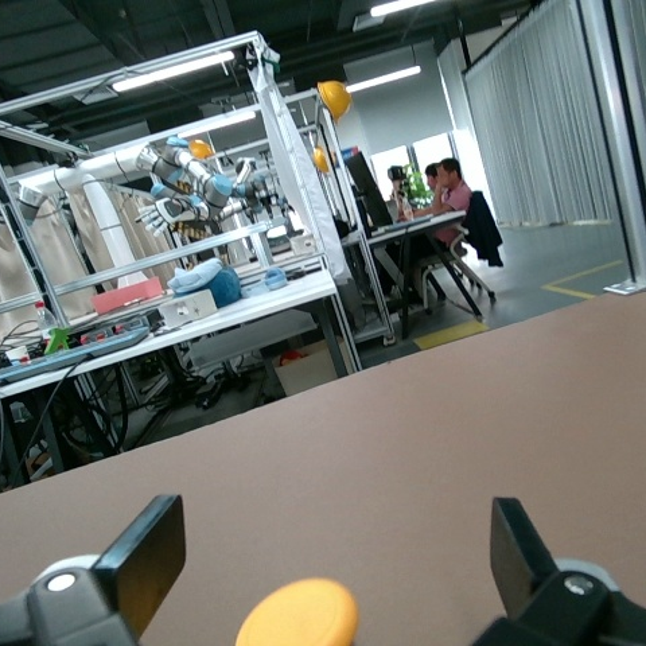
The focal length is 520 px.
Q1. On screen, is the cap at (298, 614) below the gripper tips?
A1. yes

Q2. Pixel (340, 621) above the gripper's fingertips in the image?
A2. no

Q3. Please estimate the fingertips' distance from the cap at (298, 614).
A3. 2.7 cm

